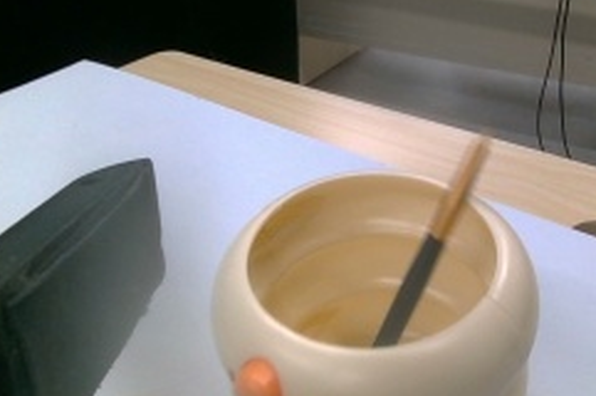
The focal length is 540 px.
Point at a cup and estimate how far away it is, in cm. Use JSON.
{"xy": [320, 256], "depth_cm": 21.0}
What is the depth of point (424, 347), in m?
0.136
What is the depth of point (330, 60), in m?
2.156
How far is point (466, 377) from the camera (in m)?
0.138
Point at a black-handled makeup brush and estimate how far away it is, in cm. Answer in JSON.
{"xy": [453, 199], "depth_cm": 18.6}
